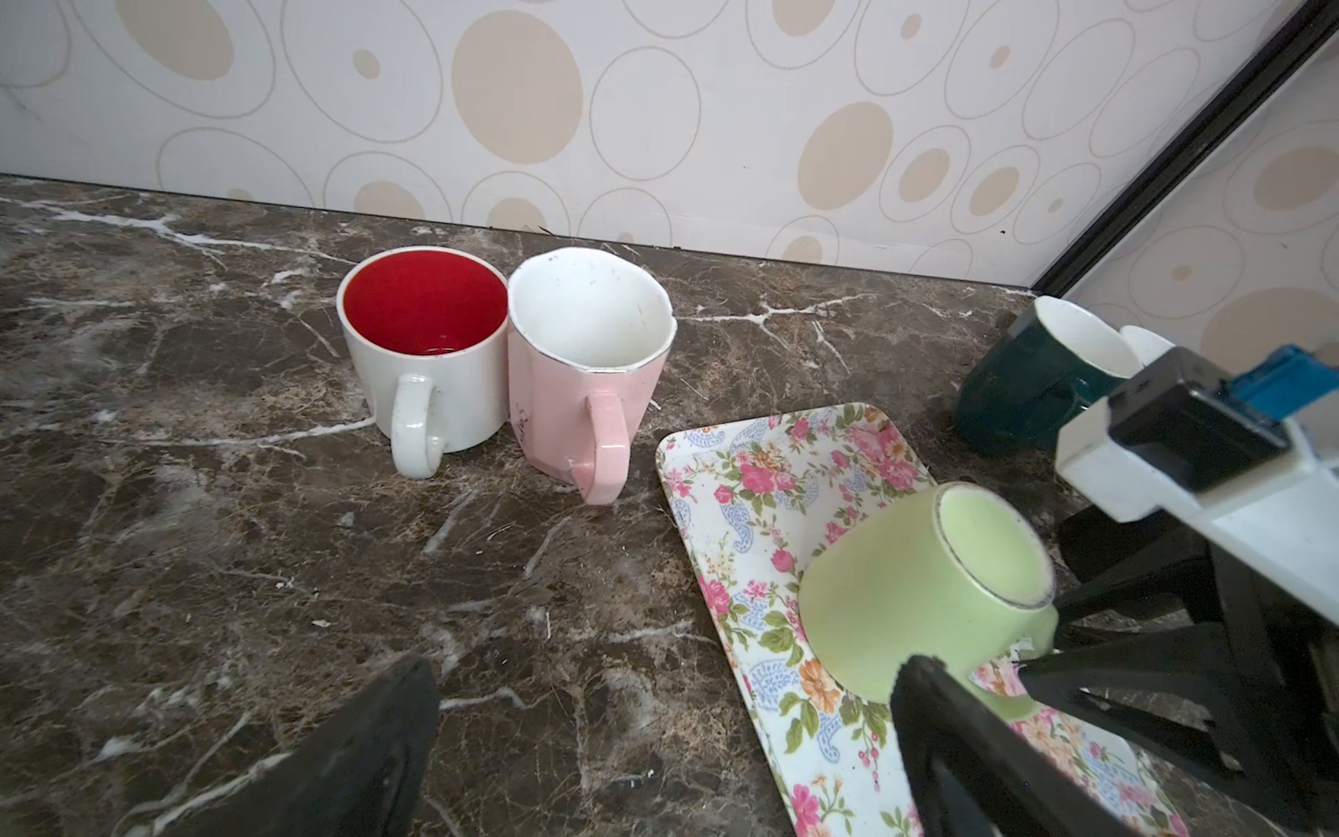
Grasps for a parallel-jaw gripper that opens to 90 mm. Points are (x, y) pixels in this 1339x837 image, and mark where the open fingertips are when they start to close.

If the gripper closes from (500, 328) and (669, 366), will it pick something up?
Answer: Yes

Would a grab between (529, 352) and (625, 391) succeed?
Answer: No

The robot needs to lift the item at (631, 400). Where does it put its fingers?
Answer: [[494, 335], [660, 402]]

